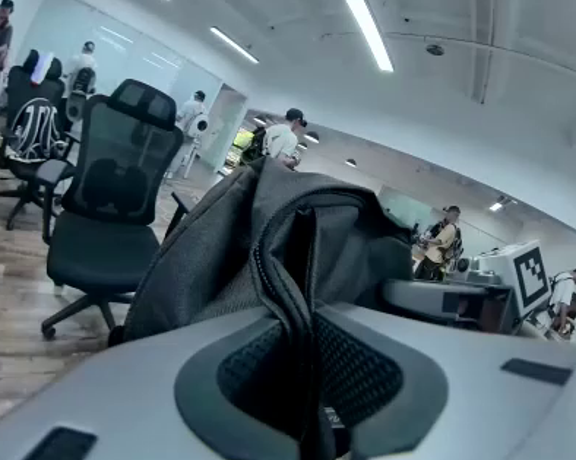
[request] From the camera's point of view, is the spot at 341,373 or the spot at 350,116 farther away?
[reply] The spot at 350,116
[request] How much depth separates the spot at 272,8 from the spot at 239,67?
[reply] 6.0 feet
[request] Taking the spot at 103,243 as the reference, how far behind it is the spot at 363,3 in depth?
[reply] 1.5 feet
[request] Judge whether the spot at 334,79 lies more than 7 feet away from the camera. (Y/N)
[reply] Y
[request] Q: distance between the spot at 334,79 and the spot at 103,243?
[reply] 14.8 feet
[request] Let me check the distance from the spot at 363,3 to the spot at 341,373.
[reply] 8.3 feet
[request] How far is it from the spot at 272,8 over to the spot at 350,116?
[reply] 8.4 feet
